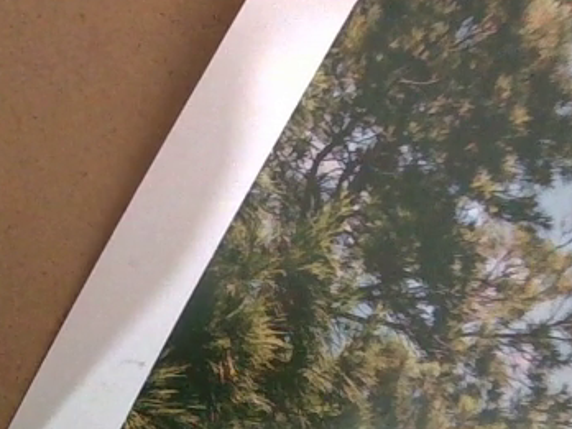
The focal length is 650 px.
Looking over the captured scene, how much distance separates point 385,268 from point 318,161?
1.02 inches

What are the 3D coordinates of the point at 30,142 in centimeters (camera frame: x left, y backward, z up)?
(3.8, -9.3, 1.1)

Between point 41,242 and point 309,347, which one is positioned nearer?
point 41,242

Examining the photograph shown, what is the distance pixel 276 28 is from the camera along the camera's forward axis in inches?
4.36

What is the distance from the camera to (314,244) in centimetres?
11.9

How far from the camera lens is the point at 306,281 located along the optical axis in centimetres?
11.8

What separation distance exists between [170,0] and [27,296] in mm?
54

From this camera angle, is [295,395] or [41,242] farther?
[295,395]

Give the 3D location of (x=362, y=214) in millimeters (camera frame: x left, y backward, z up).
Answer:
(-14, -125, 0)

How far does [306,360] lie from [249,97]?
4.8 cm

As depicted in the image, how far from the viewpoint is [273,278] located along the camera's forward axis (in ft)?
0.37

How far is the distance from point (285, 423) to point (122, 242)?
4.5 cm

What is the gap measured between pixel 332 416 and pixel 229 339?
0.03 meters

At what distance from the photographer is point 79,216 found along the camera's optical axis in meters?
0.10

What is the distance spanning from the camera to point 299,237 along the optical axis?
11.7cm

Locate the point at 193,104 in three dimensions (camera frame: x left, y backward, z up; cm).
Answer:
(1.5, -10.3, 1.8)

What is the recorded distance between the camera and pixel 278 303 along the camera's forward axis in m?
0.11

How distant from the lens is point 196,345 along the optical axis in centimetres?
10.5

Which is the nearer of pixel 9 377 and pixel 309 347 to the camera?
pixel 9 377

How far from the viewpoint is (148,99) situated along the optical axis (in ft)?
0.34
